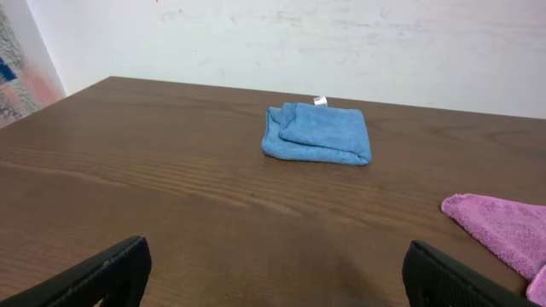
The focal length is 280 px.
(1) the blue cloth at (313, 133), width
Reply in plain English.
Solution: From the image, the width of the blue cloth at (313, 133) is estimated at 155 mm.
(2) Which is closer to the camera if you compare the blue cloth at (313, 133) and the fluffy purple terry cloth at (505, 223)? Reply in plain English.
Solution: Between the blue cloth at (313, 133) and the fluffy purple terry cloth at (505, 223), the one closer to the camera is the fluffy purple terry cloth.
